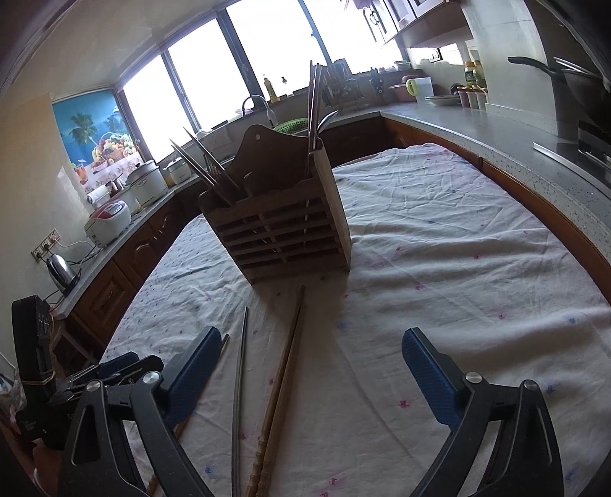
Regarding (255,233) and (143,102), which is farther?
(143,102)

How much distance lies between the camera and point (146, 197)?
134.0cm

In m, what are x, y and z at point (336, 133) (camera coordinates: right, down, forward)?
(0.144, -0.704, 1.147)

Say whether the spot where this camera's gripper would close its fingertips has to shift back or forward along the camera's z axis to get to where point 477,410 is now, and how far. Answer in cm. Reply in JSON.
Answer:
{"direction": "back", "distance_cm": 8.4}

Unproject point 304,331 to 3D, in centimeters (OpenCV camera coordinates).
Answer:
(-0.5, 6.8, 22.4)

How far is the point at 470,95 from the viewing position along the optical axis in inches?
24.04

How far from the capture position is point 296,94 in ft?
4.680

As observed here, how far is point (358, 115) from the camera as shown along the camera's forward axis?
1.081 metres

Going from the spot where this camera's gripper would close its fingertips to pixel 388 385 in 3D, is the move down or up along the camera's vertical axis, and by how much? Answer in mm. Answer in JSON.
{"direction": "down", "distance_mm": 57}

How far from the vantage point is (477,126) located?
0.410 metres

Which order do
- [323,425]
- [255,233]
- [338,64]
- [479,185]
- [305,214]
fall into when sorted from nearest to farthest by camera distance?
1. [323,425]
2. [305,214]
3. [255,233]
4. [479,185]
5. [338,64]

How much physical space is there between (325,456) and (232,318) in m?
0.195

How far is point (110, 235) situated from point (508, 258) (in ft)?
5.092

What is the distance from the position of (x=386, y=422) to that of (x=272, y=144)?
11.49 inches

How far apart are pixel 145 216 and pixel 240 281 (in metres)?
1.203

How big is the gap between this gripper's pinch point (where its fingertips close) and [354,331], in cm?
8.9

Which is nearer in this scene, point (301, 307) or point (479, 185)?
point (301, 307)

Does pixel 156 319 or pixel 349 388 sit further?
pixel 156 319

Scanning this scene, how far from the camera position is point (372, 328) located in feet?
0.659

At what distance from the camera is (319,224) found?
0.237m

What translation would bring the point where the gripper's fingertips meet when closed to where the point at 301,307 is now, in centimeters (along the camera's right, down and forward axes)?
(-1.0, 1.3, 12.1)

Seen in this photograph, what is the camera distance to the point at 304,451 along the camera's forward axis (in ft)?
0.434

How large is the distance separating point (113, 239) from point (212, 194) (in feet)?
4.223

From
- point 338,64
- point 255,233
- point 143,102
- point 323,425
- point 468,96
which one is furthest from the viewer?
point 143,102

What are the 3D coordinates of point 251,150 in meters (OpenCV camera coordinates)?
(-0.071, -0.135, 0.256)

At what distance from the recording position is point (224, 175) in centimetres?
26.8

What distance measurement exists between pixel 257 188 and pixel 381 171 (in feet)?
1.092
